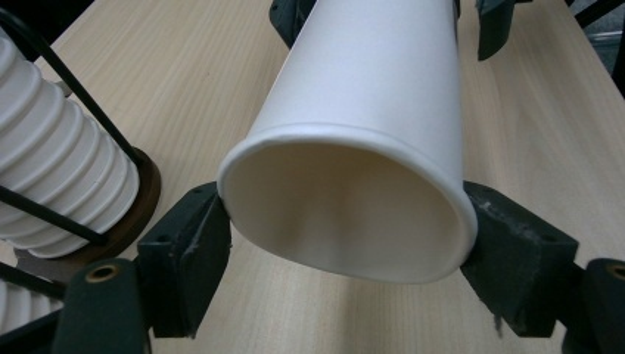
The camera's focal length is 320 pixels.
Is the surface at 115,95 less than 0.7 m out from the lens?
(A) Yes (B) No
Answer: A
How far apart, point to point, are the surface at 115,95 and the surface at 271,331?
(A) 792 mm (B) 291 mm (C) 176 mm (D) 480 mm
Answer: B
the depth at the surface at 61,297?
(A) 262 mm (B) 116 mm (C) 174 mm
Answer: C
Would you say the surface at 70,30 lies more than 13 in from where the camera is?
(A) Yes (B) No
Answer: A
